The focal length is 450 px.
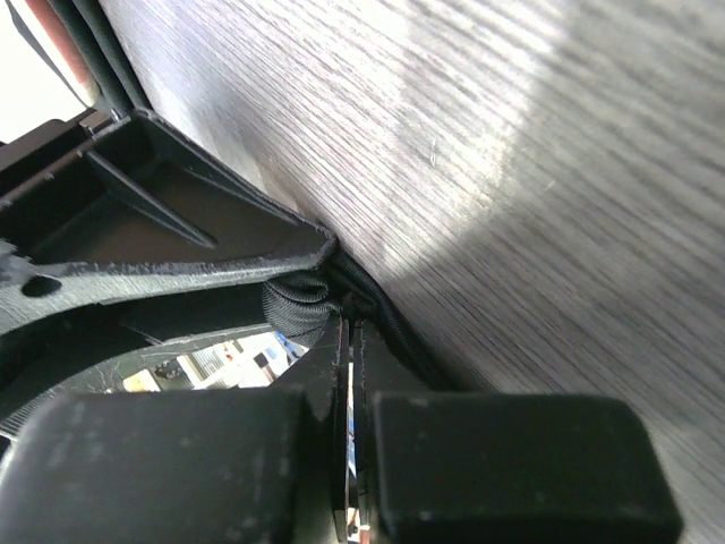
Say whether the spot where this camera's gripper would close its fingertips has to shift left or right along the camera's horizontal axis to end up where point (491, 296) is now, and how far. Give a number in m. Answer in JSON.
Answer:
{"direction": "right", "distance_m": 0.028}

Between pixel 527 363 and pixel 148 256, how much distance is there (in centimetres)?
10.9

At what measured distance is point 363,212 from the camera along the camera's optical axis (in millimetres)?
114

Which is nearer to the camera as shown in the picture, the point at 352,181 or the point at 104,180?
the point at 352,181

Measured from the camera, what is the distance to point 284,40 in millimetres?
93

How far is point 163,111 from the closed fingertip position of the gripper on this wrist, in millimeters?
186

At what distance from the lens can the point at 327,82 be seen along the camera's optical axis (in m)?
0.090

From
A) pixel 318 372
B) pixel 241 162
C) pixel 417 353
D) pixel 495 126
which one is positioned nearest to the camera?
pixel 495 126

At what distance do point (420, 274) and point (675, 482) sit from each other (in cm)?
6.3

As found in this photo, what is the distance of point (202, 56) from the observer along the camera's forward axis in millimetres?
142

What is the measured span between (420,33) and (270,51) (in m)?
0.053

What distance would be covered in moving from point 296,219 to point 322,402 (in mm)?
80

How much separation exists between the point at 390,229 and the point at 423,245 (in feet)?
0.039

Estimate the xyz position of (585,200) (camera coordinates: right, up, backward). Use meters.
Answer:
(0.028, 0.009, -0.056)

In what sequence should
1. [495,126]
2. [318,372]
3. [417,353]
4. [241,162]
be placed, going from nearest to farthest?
[495,126] < [318,372] < [417,353] < [241,162]

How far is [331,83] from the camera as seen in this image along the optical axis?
0.292ft

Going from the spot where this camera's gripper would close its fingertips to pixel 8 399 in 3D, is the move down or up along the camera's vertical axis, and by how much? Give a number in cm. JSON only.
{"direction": "down", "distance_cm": 2.4}

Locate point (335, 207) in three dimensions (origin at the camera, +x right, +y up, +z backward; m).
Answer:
(-0.008, 0.018, -0.127)

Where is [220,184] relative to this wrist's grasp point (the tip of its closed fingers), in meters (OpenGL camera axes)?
(-0.047, 0.048, -0.002)

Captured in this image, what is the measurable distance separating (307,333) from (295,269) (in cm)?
2.8

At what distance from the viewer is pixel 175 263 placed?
13.1 cm

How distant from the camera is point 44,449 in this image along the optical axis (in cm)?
3.2

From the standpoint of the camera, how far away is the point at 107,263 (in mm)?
127

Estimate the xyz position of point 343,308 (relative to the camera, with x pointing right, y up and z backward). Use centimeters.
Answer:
(-0.7, -1.2, -14.3)

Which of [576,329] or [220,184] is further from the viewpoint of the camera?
[220,184]

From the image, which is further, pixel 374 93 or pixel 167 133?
pixel 167 133

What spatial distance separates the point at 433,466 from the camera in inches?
1.25
